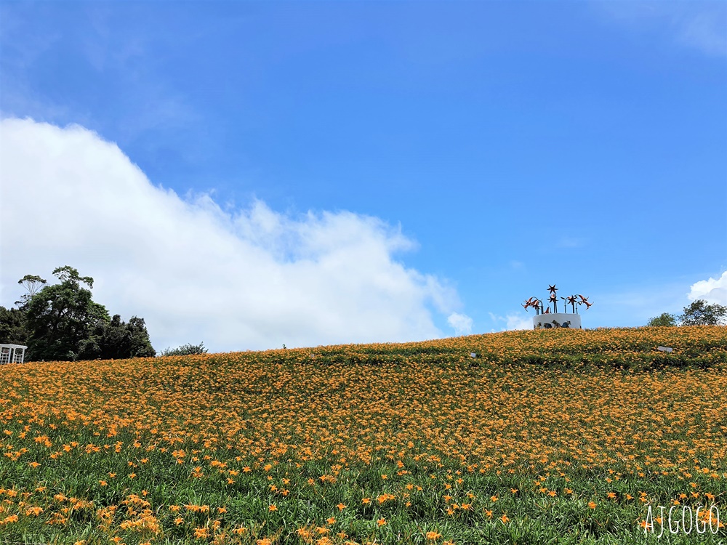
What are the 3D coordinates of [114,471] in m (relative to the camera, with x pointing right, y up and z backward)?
(-3.88, -3.11, -7.30)

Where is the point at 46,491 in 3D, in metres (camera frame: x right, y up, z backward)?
(-4.25, -2.94, -6.29)

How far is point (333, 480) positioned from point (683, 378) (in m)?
18.9

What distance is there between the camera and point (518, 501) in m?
7.46

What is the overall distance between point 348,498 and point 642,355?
20.9 metres

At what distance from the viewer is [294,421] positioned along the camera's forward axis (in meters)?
13.4

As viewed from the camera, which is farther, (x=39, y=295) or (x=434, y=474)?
(x=39, y=295)

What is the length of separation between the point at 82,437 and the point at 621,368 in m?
21.6

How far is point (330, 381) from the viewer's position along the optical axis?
18656 millimetres

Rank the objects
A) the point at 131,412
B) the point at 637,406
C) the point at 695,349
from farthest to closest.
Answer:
the point at 695,349
the point at 637,406
the point at 131,412

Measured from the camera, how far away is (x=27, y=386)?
581 inches

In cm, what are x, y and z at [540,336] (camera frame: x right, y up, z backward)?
(1101, -396, -2911)

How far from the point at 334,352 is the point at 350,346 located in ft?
5.29

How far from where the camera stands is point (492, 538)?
6090 mm

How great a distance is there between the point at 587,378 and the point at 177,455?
17516 mm

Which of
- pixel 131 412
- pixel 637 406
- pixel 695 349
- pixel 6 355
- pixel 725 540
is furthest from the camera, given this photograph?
pixel 6 355

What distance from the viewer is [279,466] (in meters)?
8.50

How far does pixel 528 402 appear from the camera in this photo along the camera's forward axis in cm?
1673

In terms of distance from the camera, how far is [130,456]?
320 inches

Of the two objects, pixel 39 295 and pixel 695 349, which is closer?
pixel 695 349

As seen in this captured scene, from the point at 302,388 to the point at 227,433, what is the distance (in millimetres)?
6868

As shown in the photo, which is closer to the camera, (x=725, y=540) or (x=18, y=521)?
(x=18, y=521)

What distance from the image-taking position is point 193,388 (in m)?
17.5
